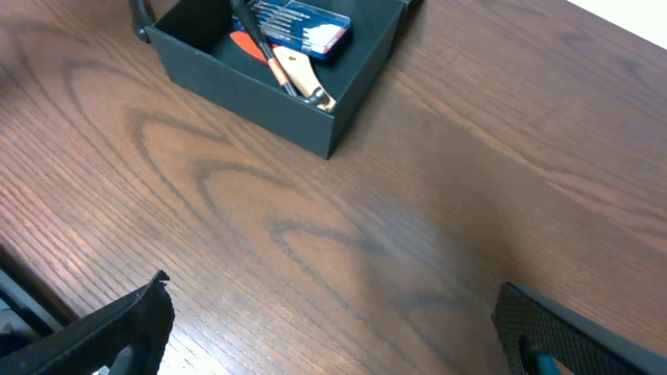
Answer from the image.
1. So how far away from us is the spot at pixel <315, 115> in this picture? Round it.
12 in
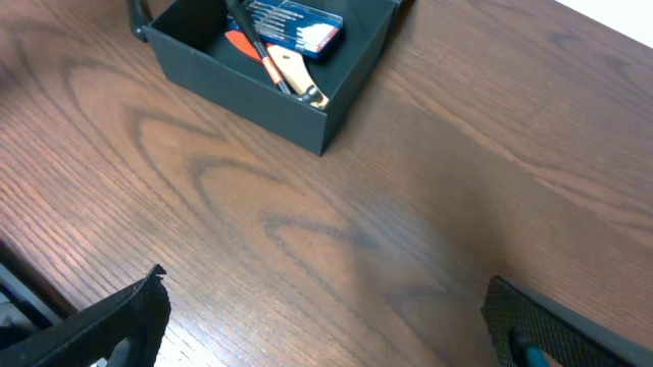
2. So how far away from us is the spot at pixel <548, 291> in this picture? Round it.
13 in
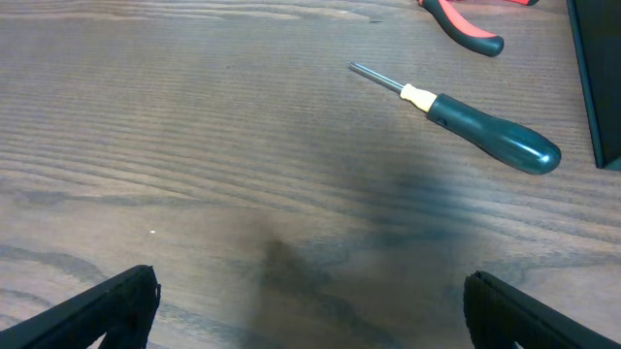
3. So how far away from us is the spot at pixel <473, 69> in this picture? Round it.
9 in
